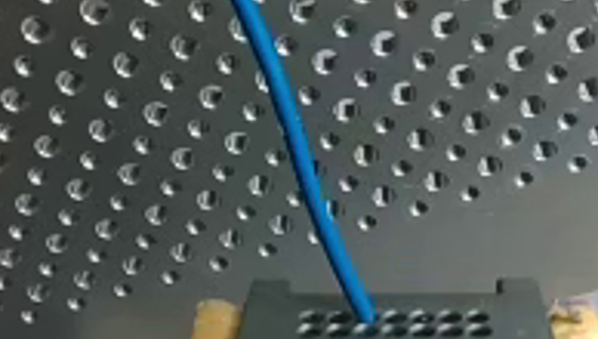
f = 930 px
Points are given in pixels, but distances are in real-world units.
> distance the point at column 41, row 328 and the point at column 423, row 44
Use a full sentence.
From the point at column 41, row 328 to the point at column 423, row 44 it is 19.2 cm.
> What's the distance between the point at column 38, row 312 and the point at column 491, row 183? Use a full sentence.
The vector from the point at column 38, row 312 to the point at column 491, row 183 has a length of 18.3 cm.
> How much distance separates the camera from the point at column 491, row 183? Use a full sentence.
The point at column 491, row 183 is at a depth of 33.1 cm.
